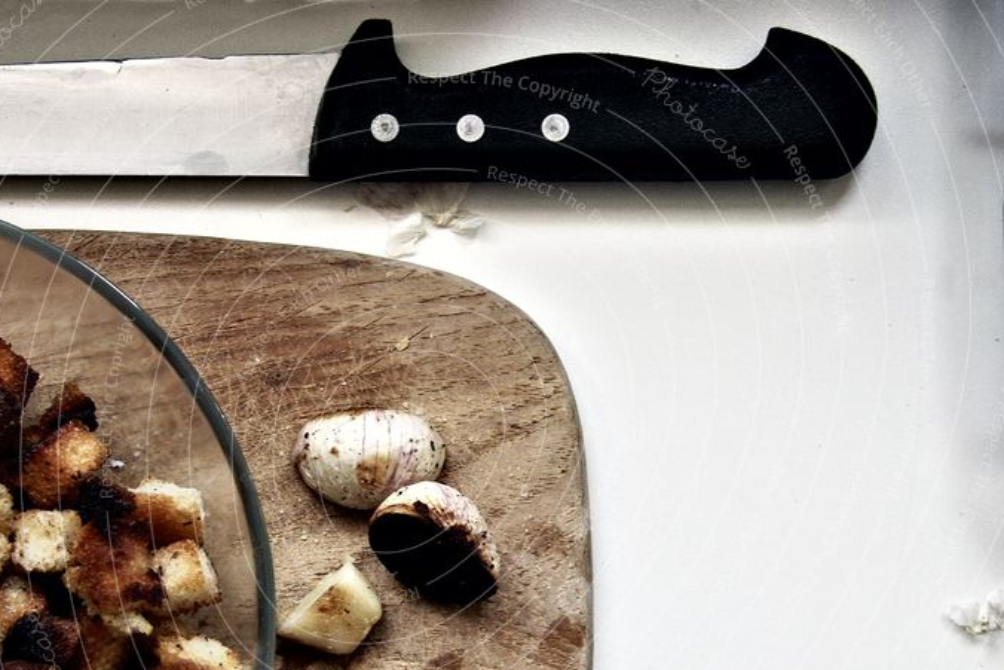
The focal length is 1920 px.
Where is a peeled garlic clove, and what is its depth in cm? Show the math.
Location: (367, 455)
Opposite edges: (293, 461), (446, 447)
Size in the image = √((446 - 293)² + (461 - 447)²) = 154 px
Physical size ≈ 3.3 cm
Distance = focal length · physical size / size in the image = 1920 · 3.3 / 154 = 41.1 cm
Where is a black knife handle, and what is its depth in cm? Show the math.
Location: (596, 118)
Opposite edges: (320, 118), (872, 113)
Size in the image = √((872 - 320)² + (118 - 113)²) = 552 px
Physical size ≈ 12.6 cm
Distance = focal length · physical size / size in the image = 1920 · 12.6 / 552 = 43.8 cm
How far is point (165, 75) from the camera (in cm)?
43.7
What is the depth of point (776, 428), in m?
0.445
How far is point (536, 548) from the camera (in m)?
0.424
